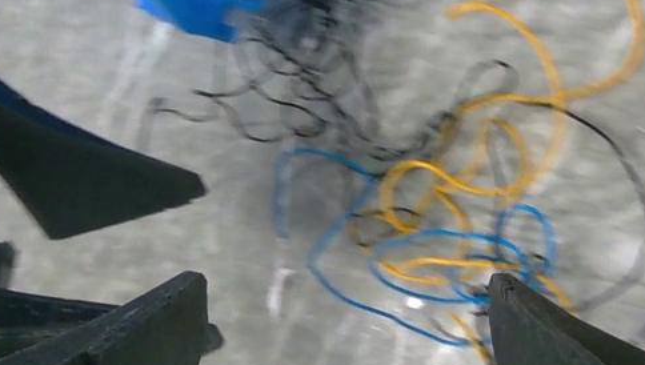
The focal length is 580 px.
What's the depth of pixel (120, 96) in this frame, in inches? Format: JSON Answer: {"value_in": 15.9}
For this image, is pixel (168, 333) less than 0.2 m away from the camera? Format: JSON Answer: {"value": true}
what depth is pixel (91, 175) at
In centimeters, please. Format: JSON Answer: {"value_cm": 26.4}
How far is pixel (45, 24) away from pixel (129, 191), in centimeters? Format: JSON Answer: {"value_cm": 25.3}
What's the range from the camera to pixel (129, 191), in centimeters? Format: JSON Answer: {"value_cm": 27.3}
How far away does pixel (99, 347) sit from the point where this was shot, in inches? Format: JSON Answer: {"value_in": 3.7}
